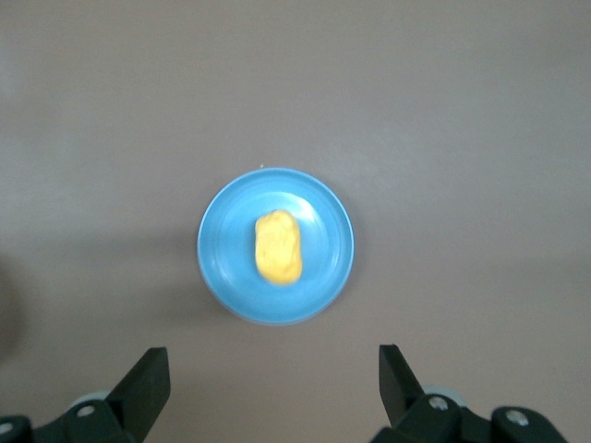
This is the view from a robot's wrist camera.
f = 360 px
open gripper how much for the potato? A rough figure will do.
6cm, roughly.
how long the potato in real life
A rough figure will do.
Around 9cm long.
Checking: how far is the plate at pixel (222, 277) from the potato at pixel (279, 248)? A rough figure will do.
approx 9cm
